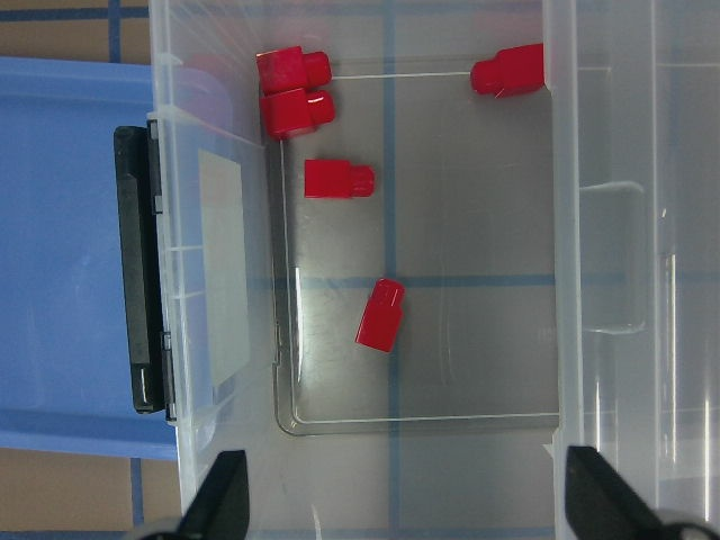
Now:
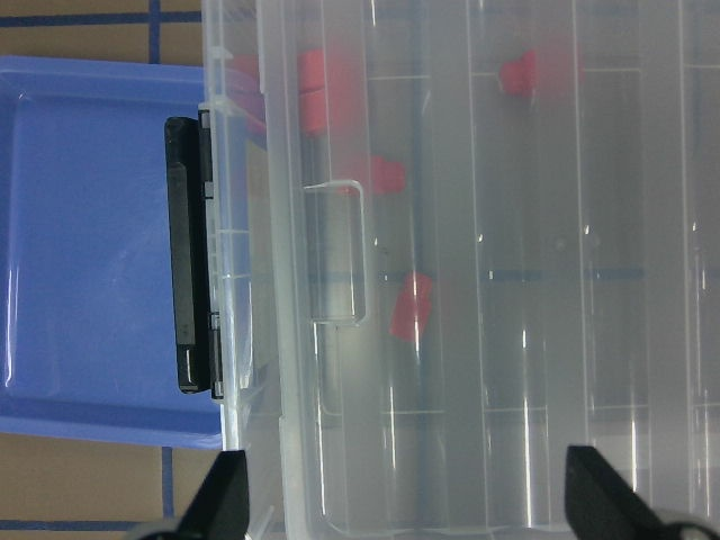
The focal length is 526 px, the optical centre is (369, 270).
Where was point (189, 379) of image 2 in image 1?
[144, 399]
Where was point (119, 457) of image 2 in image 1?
[87, 467]
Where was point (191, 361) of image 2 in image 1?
[146, 381]
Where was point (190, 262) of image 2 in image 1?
[142, 279]
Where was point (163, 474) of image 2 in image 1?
[132, 484]
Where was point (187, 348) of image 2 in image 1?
[141, 367]
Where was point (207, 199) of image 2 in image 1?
[157, 214]
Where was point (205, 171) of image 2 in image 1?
[154, 184]
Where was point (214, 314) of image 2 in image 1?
[166, 334]
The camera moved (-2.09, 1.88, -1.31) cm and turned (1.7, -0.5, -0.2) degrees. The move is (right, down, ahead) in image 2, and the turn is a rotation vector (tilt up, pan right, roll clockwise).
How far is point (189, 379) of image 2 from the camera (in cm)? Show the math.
In image 1: (144, 399)
Lens distortion: small
Corrected for the turn = (144, 399) rotated by (-1.7, 0.5, 0.2) degrees = (147, 414)
Parallax in x = 147 − 189 = -42 px
Pixels from centre = 147 − 369 = -222 px
Depth = (focal length × move right − pixels from centre × move ahead) ÷ parallax = (526 × (-2.09) − (-222) × (-1.31)) ÷ (-42) = (-1099.34 − 290.82) ÷ (-42) = -1390.16 ÷ (-42) = 33.1 cm
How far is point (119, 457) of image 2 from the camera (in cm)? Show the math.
In image 1: (87, 467)
Lens distortion: small
Corrected for the turn = (87, 467) rotated by (-1.7, 0.5, 0.2) degrees = (89, 483)
Parallax in x = 89 − 119 = -30 px
Pixels from centre = 89 − 369 = -280 px
Depth = (focal length × move right − pixels from centre × move ahead) ÷ parallax = (526 × (-2.09) − (-280) × (-1.31)) ÷ (-30) = (-1099.34 − 366.8) ÷ (-30) = -1466.14 ÷ (-30) = 48.9 cm
